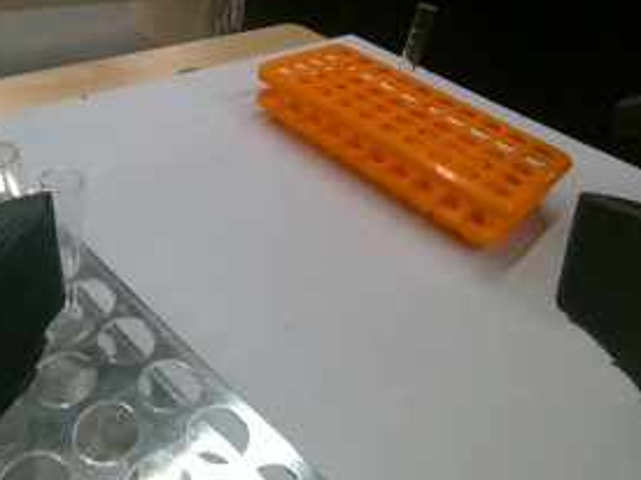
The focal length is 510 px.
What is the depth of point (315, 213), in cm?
36.8
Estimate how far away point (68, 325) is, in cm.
17.5
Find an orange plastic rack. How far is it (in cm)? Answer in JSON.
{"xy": [472, 171], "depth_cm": 35.7}
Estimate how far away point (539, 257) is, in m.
0.369
